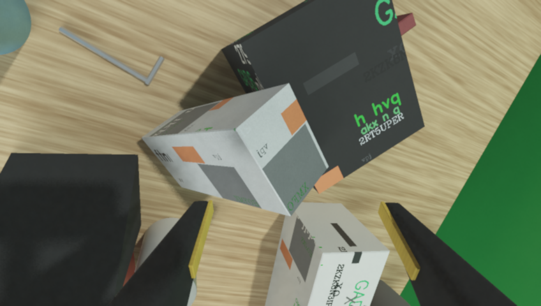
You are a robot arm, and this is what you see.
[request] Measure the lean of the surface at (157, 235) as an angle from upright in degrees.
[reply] 0
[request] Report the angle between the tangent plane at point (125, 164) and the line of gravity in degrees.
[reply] 32
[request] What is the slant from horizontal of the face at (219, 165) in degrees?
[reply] 60
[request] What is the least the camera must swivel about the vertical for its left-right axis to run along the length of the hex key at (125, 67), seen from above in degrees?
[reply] 36
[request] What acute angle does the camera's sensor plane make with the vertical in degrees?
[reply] 65
